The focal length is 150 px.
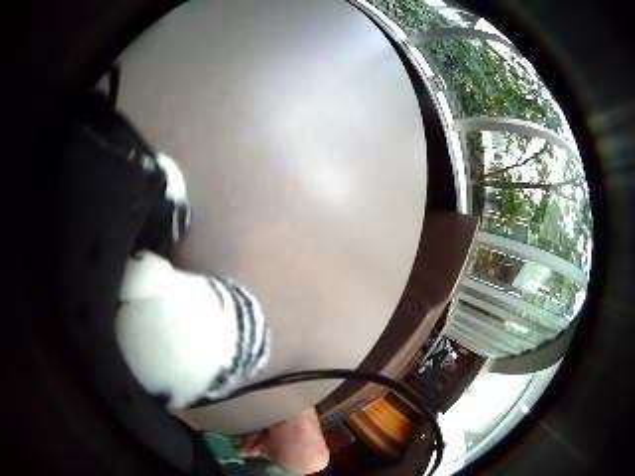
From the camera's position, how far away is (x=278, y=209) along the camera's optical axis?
3.02 inches

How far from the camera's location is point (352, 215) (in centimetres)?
10.1

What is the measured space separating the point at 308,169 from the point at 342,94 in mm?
60

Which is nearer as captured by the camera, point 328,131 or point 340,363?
point 328,131

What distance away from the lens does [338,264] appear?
10.5 cm

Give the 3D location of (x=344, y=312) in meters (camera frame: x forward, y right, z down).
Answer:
(0.121, 0.019, 0.073)

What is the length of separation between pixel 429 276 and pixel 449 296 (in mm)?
134

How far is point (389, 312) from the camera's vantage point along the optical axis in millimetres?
163

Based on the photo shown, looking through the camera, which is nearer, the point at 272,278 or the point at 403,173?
the point at 272,278

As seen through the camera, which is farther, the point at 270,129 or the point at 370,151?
the point at 370,151

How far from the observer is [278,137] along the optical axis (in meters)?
0.07

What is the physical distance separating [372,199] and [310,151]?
0.187ft

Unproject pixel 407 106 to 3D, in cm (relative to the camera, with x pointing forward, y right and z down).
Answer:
(10.8, 8.6, -12.4)

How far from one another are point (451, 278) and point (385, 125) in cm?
72.3

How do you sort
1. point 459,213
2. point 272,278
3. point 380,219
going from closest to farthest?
point 272,278 → point 380,219 → point 459,213

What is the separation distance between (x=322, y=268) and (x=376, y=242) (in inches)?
2.02

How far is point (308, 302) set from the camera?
0.326 ft

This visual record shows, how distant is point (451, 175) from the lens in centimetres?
69.0

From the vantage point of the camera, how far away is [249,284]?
0.08 metres

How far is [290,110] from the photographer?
6.6 cm

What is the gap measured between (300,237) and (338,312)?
78 mm

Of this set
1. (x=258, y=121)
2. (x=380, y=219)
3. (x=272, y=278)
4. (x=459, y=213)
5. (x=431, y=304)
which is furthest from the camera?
(x=459, y=213)

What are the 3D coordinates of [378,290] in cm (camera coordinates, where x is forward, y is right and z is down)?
(13.8, 5.6, 6.1)
